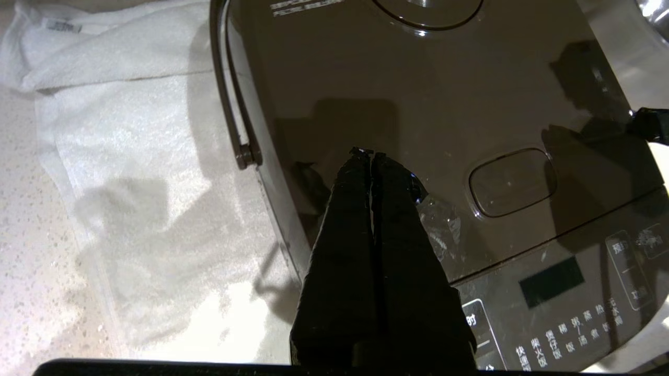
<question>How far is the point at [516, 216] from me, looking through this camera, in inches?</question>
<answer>Approximately 7.4 in.</answer>
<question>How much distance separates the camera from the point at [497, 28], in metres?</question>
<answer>Approximately 0.209 m.</answer>
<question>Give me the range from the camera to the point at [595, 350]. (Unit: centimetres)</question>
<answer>Approximately 18.2 cm.</answer>
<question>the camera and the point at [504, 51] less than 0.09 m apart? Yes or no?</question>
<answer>No.</answer>
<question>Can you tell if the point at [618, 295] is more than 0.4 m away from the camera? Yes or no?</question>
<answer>No.</answer>
